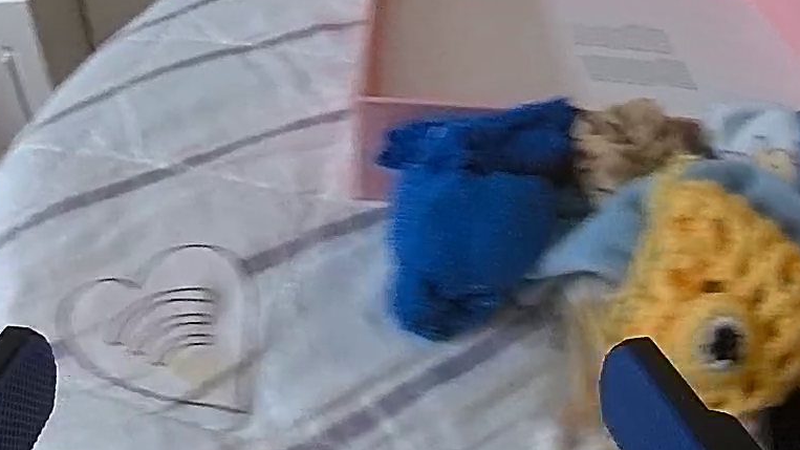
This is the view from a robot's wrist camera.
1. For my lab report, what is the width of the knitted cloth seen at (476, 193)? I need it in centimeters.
5.4 centimeters
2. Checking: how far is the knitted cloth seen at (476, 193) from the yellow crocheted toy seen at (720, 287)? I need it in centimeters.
7.8 centimeters
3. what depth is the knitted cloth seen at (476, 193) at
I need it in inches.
7.8 inches
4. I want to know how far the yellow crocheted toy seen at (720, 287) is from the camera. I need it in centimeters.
15.1 centimeters
